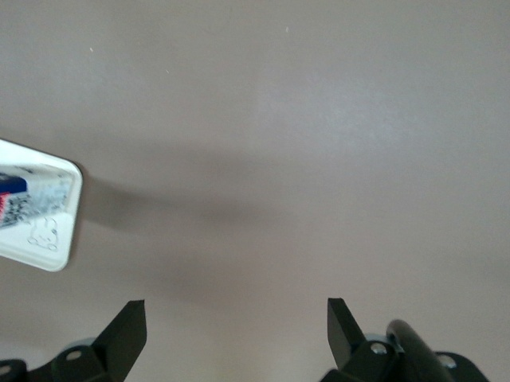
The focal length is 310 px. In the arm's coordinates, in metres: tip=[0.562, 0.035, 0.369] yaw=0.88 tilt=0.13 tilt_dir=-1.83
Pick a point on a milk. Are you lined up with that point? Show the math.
Milk: at (11, 191)
Spot straight below the gripper: (274, 190)
Offset right in the picture ≈ -0.355 m
Offset up in the picture ≈ 0.022 m
Picture right, in the arm's axes = (cos(yaw), sin(yaw)) = (cos(0.88), sin(0.88)) = (0.637, 0.771)
Picture up, in the arm's axes = (-sin(yaw), cos(yaw)) = (-0.771, 0.637)
Move = offset right * picture right + offset up * picture up = -0.355 * (0.637, 0.771) + 0.022 * (-0.771, 0.637) = (-0.243, -0.260) m
Target = tip + move = (0.562, 0.035) + (-0.243, -0.260) = (0.319, -0.225) m
Distance to move = sqrt((-0.243)^2 + (-0.260)^2) = 0.356 m
Lined up (within 0.02 m)? 0.356 >= 0.02, so no
